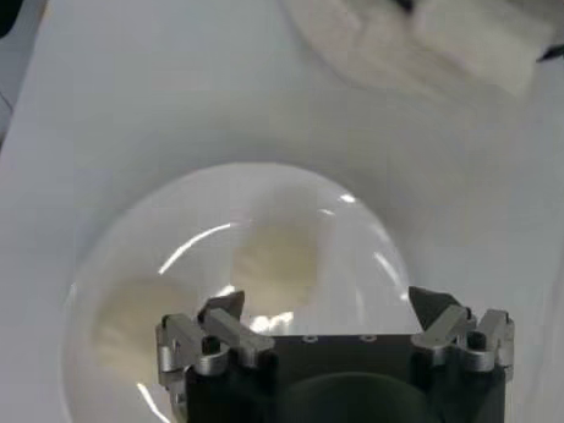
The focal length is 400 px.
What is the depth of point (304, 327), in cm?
38.3
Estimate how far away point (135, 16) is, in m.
0.338
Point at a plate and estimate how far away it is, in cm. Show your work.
Location: (255, 228)
Edge pixels: (64, 340), (381, 224)
Span in the image = √((381 - 64)² + (340 - 224)²) = 338 px
Physical span ≈ 28.5 cm
Distance from the camera = focal length × physical span / span in the image = 400 × 28.5 / 338 = 33.7 cm
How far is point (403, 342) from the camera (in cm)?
15.9
